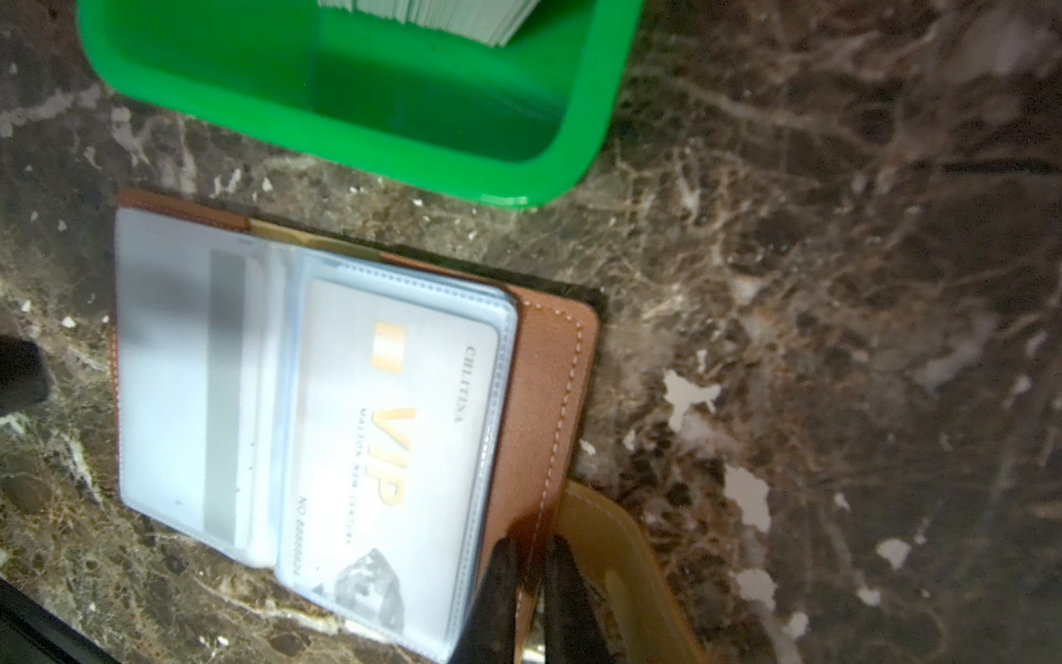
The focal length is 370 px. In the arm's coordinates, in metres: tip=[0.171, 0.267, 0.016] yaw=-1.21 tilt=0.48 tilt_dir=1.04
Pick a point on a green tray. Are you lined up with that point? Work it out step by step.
Green tray: at (462, 118)
Spot straight below the gripper: (529, 544)
Gap right in the picture ≈ -0.015 m
Gap up in the picture ≈ 0.101 m
Picture right, in the arm's axes = (cos(yaw), sin(yaw)) = (cos(-1.21), sin(-1.21)) = (0.353, -0.936)
Picture up, in the arm's axes = (-sin(yaw), cos(yaw)) = (0.936, 0.353)
Move = gap right × picture right + gap up × picture up = -0.015 × (0.353, -0.936) + 0.101 × (0.936, 0.353) = (0.089, 0.050) m
Target = tip + move = (0.171, 0.267) + (0.089, 0.050) = (0.260, 0.317) m
Length of the move = √(0.089² + 0.050²) = 0.102 m
Lined up (within 0.02 m)? 0.102 ≥ 0.02, so no
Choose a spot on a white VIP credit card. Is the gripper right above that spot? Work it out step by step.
White VIP credit card: at (392, 395)
Spot straight below the gripper: (529, 544)
Gap right in the picture ≈ -0.033 m
Gap up in the picture ≈ 0.038 m
Picture right, in the arm's axes = (cos(yaw), sin(yaw)) = (cos(-1.21), sin(-1.21)) = (0.353, -0.936)
Picture up, in the arm's axes = (-sin(yaw), cos(yaw)) = (0.936, 0.353)
Move = gap right × picture right + gap up × picture up = -0.033 × (0.353, -0.936) + 0.038 × (0.936, 0.353) = (0.024, 0.044) m
Target = tip + move = (0.171, 0.267) + (0.024, 0.044) = (0.195, 0.311) m
Length of the move = √(0.024² + 0.044²) = 0.050 m
Lined up (within 0.02 m)? 0.050 ≥ 0.02, so no
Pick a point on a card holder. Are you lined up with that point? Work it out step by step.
Card holder: at (555, 330)
Spot straight below the gripper: (529, 544)
Gap right in the picture ≈ 0.007 m
Gap up in the picture ≈ 0.054 m
Picture right, in the arm's axes = (cos(yaw), sin(yaw)) = (cos(-1.21), sin(-1.21)) = (0.353, -0.936)
Picture up, in the arm's axes = (-sin(yaw), cos(yaw)) = (0.936, 0.353)
Move = gap right × picture right + gap up × picture up = 0.007 × (0.353, -0.936) + 0.054 × (0.936, 0.353) = (0.053, 0.013) m
Target = tip + move = (0.171, 0.267) + (0.053, 0.013) = (0.224, 0.280) m
Length of the move = √(0.053² + 0.013²) = 0.055 m
Lined up (within 0.02 m)? 0.055 ≥ 0.02, so no
